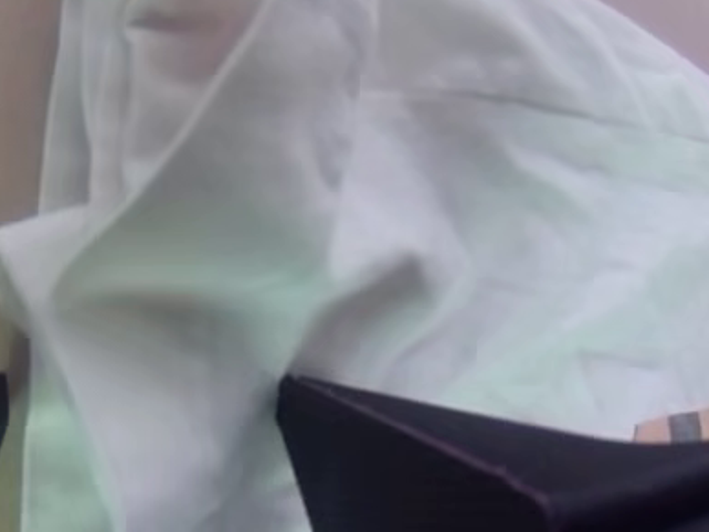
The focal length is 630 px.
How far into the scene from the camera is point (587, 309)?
172 mm

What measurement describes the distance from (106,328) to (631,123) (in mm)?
168

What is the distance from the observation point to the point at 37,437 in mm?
104

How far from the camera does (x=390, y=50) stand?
0.14 m

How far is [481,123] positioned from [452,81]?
1.3 centimetres

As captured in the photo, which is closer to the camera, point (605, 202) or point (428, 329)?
point (428, 329)

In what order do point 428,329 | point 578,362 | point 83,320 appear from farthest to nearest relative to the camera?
point 578,362, point 428,329, point 83,320

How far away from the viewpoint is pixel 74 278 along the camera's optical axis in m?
0.09

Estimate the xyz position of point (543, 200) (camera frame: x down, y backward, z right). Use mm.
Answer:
(-16, -165, 52)

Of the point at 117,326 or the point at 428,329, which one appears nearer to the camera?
the point at 117,326

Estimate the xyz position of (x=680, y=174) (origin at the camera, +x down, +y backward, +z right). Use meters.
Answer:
(-0.029, -0.204, 0.121)

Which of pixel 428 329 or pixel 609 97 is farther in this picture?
pixel 609 97

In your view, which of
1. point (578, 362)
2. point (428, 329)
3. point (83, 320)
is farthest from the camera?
point (578, 362)

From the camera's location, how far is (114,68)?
106 millimetres

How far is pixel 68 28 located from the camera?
0.366 feet

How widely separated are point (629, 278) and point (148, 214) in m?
0.15

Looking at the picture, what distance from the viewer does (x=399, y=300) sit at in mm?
132

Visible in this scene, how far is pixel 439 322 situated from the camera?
0.14m

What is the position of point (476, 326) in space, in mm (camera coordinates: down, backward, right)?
(14, -150, 30)

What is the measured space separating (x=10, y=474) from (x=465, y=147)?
0.12 m

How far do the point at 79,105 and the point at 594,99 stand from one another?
14.5 cm

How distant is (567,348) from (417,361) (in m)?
0.05

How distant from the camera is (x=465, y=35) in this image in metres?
0.15
